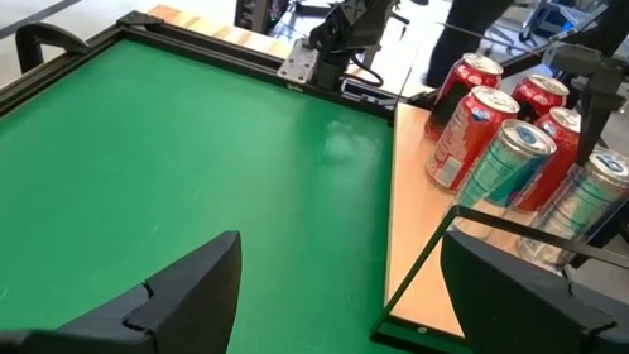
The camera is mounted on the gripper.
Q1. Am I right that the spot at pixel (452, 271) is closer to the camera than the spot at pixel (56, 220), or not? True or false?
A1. true

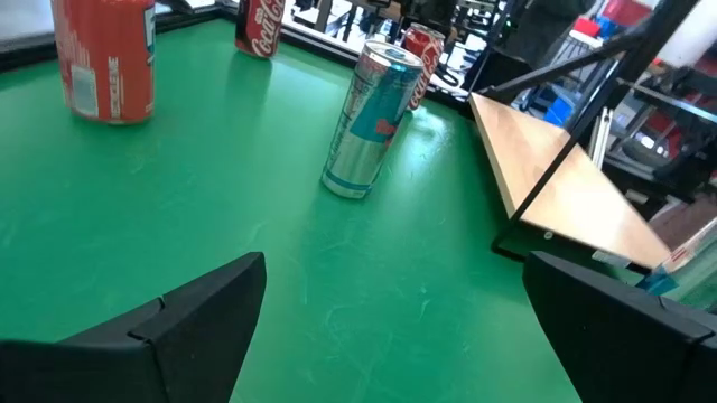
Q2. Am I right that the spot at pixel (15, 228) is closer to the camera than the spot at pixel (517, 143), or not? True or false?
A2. true

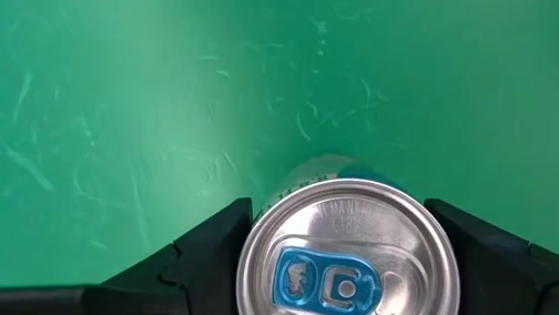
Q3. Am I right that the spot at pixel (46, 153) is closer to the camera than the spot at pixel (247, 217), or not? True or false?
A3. false

